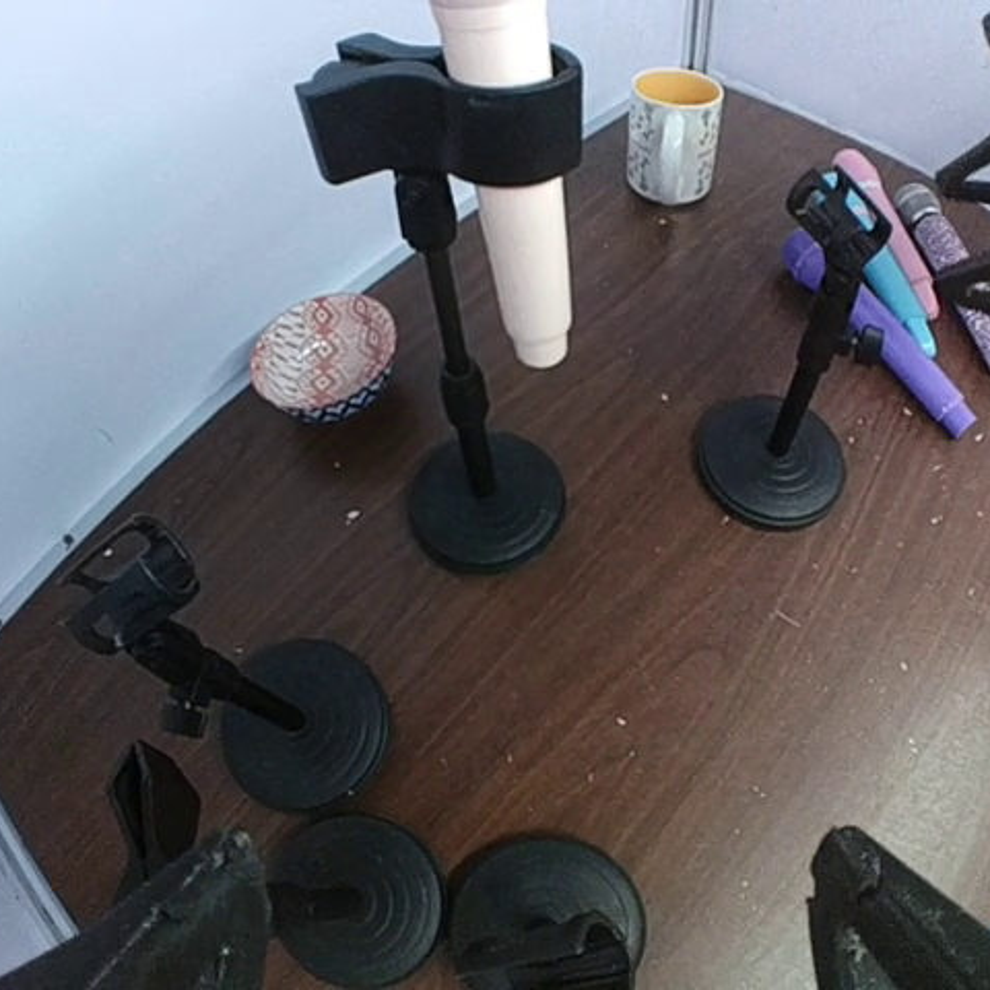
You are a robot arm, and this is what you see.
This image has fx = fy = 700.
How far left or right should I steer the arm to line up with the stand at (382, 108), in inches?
left: 2in
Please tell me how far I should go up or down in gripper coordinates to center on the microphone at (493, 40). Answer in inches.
up: 6in
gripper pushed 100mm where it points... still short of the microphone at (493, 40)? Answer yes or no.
yes
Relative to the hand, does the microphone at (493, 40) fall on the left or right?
left
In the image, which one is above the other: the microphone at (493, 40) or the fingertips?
the microphone at (493, 40)
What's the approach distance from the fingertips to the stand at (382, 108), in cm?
18cm
